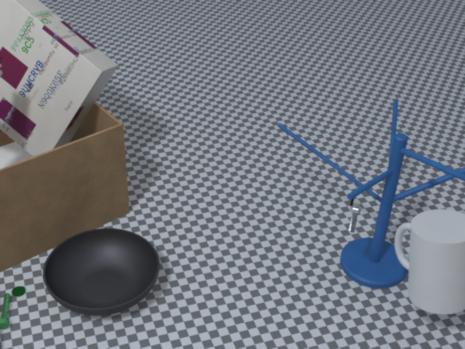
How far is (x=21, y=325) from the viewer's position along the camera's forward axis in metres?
0.925

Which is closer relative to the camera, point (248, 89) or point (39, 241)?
point (39, 241)

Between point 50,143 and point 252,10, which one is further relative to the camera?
point 252,10

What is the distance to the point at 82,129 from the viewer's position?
1.132 m

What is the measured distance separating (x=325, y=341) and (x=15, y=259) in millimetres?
458

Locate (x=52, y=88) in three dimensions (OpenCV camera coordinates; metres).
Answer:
(-0.263, -0.126, 1.011)

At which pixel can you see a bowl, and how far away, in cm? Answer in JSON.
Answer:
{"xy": [101, 271], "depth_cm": 100.4}

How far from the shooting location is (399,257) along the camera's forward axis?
0.927 meters

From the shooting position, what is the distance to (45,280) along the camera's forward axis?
0.932 m

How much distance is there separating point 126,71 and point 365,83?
0.513 metres

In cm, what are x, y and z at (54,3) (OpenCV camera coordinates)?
(-45.2, -43.5, 175.9)

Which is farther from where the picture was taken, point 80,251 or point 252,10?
point 252,10

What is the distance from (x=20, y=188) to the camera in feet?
3.117

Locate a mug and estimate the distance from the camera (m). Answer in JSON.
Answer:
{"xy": [435, 260], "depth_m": 0.828}

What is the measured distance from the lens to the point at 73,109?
1.013 m

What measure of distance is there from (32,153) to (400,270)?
0.580 metres

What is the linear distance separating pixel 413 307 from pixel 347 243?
0.141 metres

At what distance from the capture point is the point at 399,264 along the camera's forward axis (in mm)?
1024

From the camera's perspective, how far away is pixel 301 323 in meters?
0.944
